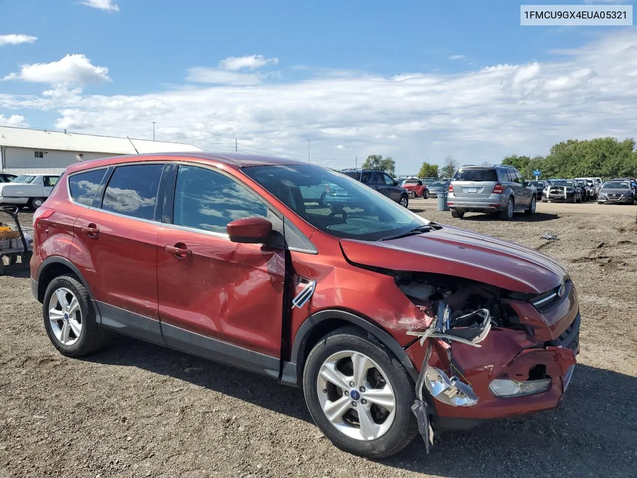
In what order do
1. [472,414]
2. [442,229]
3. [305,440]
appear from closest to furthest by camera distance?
[472,414] → [305,440] → [442,229]

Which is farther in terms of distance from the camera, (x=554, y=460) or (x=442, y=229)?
(x=442, y=229)

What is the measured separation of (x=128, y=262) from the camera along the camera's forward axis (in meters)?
3.97

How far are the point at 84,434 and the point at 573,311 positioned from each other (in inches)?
128

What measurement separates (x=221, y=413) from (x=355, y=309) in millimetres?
1377

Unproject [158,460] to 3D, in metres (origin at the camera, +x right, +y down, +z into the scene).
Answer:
(-0.94, 1.30, 2.99)

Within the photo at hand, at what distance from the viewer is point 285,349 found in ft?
10.6

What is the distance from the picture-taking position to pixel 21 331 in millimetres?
5266

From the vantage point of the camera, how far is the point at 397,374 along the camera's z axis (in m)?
2.79

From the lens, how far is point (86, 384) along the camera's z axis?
4.02 meters

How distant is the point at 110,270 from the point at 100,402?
3.35ft

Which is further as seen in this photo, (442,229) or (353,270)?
(442,229)

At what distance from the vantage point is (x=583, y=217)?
17938mm

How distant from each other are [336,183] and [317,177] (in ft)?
0.59

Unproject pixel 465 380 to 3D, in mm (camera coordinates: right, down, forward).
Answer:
(766, 740, 2676)

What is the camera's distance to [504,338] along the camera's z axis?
8.96 feet

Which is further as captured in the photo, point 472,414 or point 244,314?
point 244,314

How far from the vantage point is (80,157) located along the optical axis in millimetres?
61281

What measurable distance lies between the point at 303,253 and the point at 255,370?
0.88m

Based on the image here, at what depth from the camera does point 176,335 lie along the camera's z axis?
3.74 m

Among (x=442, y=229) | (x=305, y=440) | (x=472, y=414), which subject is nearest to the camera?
(x=472, y=414)

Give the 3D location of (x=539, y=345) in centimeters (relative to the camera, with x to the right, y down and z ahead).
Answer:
(122, 59, 281)

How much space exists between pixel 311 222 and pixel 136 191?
1655 mm
